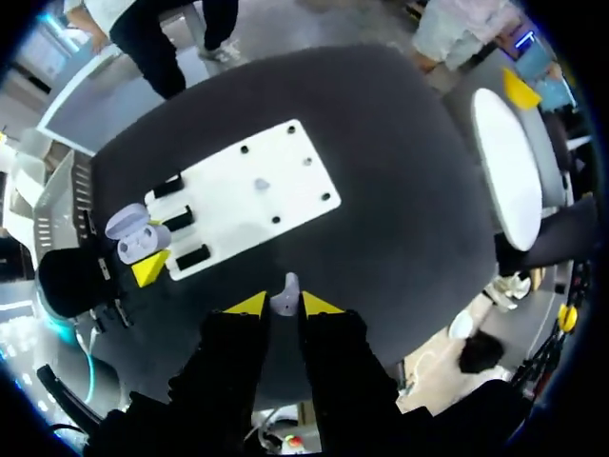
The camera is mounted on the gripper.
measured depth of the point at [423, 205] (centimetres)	30
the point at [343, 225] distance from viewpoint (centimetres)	30
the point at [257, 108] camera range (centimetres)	31
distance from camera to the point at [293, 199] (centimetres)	29
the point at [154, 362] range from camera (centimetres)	27
